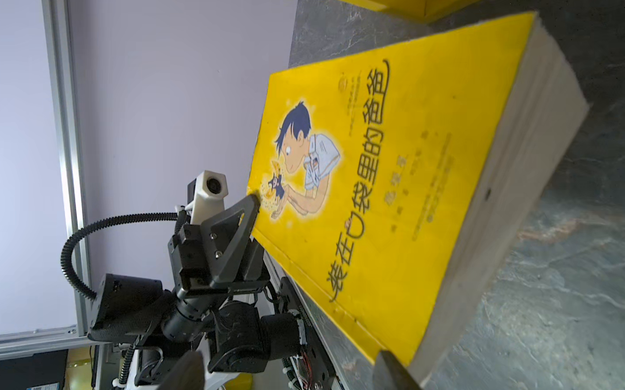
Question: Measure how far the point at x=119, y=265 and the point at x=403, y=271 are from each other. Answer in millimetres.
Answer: 696

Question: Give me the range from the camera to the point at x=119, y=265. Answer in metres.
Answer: 0.630

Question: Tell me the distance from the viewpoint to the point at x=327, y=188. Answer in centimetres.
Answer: 19.3

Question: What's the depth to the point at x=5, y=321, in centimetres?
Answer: 57.7

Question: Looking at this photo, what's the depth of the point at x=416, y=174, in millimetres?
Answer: 137

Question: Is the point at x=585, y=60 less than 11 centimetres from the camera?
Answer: No.

